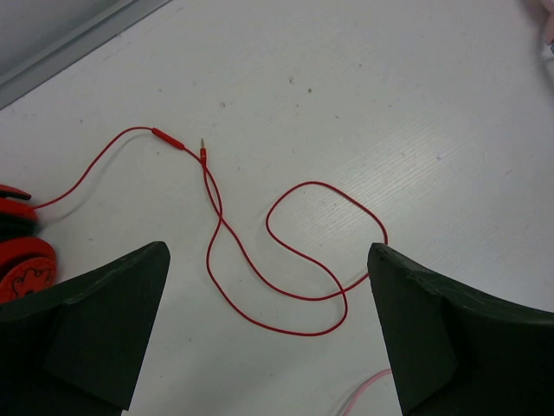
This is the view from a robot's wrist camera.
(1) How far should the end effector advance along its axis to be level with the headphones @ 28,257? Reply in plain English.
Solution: Looks like 9.9 cm.
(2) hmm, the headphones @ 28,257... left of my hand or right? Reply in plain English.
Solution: Should be left.
